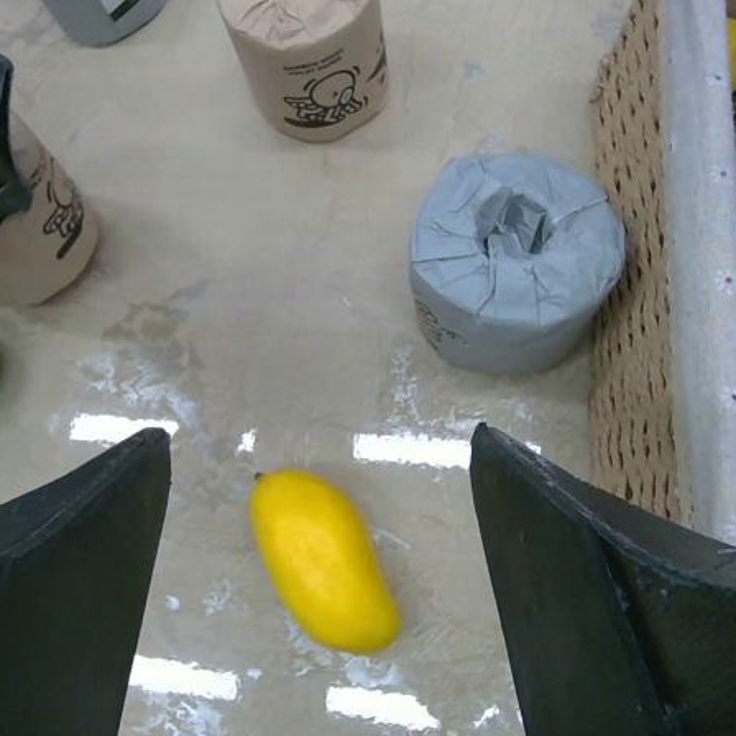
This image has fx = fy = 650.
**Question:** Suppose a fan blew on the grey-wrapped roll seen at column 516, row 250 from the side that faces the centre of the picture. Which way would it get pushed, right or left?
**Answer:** Right.

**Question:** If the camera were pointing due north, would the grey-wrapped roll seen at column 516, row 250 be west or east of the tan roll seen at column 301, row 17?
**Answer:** East.

